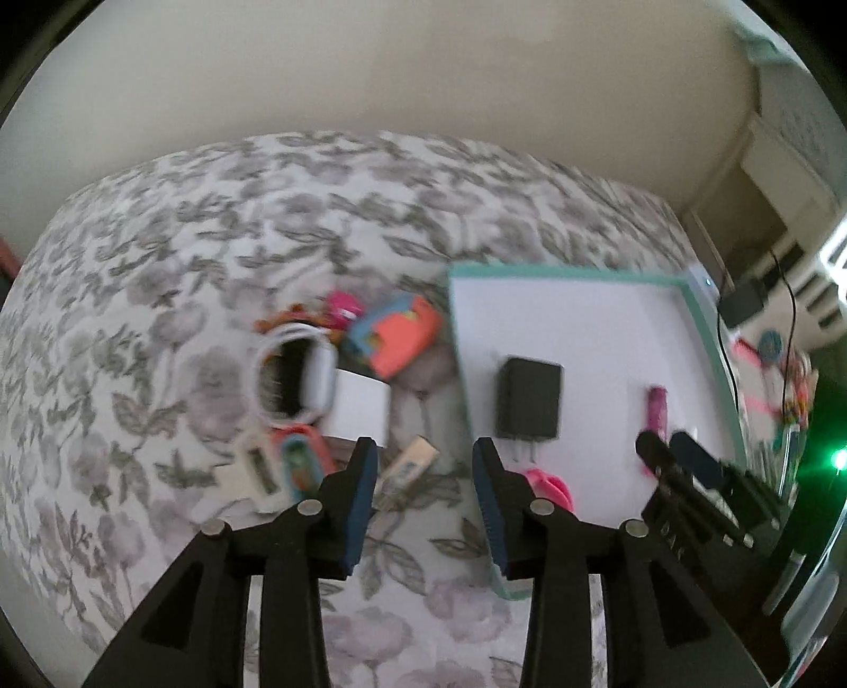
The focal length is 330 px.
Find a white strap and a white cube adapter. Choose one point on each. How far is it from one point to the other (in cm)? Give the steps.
White strap: at (293, 381), depth ≈ 18.4 cm
White cube adapter: at (358, 404), depth ≈ 19.0 cm
Offset in the image plane ≈ 4.1 cm
Depth offset = 19.0 - 18.4 = 0.6 cm
Straight-line distance = sqrt(offset in the image plane^2 + depth offset^2) = sqrt(4.1^2 + 0.6^2) = 4.1 cm
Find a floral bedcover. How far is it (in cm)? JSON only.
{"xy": [159, 253], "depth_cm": 25.5}
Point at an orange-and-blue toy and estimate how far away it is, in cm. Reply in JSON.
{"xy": [397, 336], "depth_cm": 21.0}
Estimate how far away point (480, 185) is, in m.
0.328
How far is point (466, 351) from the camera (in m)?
0.240
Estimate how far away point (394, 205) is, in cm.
29.2
